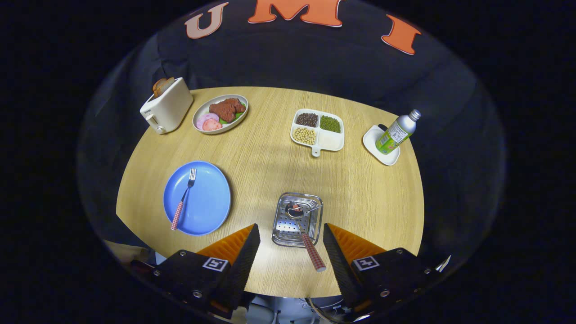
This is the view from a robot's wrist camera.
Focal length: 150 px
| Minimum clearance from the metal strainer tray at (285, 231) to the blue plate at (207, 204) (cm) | 10.4 |
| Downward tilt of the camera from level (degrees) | 63 |
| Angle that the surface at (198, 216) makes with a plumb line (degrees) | 88 |
